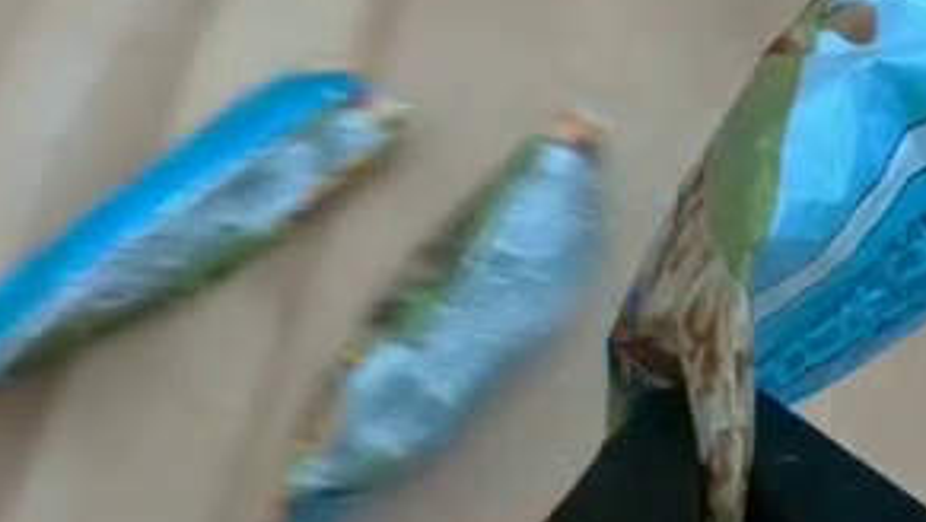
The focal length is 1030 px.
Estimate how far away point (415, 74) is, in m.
0.288
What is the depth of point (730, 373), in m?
0.089
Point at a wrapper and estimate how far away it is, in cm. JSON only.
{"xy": [307, 132], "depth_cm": 25.9}
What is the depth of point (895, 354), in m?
0.282
